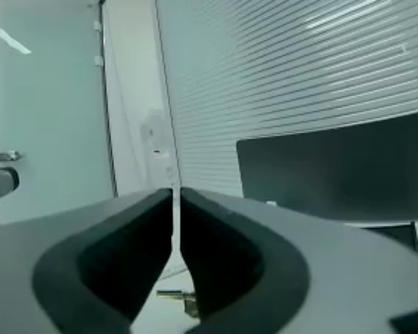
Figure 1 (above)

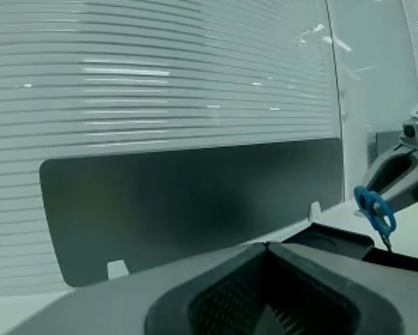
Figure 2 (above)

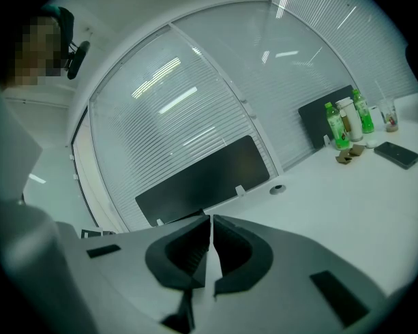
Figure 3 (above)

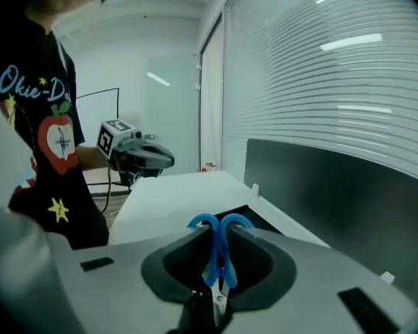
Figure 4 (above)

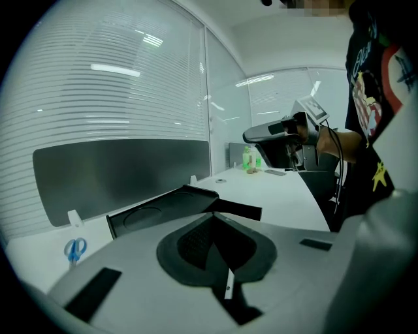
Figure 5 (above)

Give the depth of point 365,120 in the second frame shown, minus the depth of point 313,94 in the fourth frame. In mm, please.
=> 512
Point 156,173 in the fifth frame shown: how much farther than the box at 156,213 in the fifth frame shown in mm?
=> 190
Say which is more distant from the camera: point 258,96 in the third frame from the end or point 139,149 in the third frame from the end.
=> point 139,149 in the third frame from the end
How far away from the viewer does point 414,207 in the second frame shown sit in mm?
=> 491
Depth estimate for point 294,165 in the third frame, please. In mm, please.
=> 438
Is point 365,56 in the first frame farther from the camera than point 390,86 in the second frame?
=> nope
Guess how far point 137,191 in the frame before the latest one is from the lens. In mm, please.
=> 538
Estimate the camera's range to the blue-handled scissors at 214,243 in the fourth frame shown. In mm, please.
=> 103
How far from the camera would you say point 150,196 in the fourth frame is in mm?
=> 504
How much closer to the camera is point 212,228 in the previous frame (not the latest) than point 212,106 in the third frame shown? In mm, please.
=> 384
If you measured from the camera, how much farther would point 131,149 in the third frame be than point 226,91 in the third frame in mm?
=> 145
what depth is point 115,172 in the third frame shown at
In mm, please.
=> 663
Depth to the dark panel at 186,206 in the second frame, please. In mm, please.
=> 440
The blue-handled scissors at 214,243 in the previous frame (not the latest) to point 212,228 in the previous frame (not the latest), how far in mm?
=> 18
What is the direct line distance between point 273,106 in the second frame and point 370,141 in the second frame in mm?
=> 589
